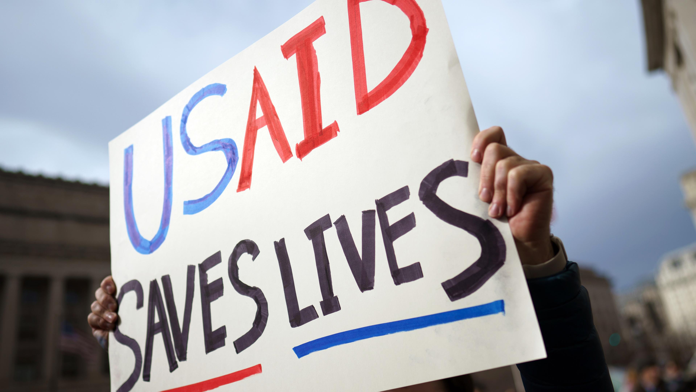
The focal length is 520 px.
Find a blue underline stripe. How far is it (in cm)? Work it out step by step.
Location: (399, 326)
Edge pixels: (292, 349), (503, 305)
Apparent size = √((503 - 292)² + (349 - 305)²) = 216 px
True size ≈ 24.2 cm
Depth = focal length · true size / apparent size = 520 · 24.2 / 216 = 58.3 cm
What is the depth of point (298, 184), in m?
0.688
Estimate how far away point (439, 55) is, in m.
0.611
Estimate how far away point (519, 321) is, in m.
0.524
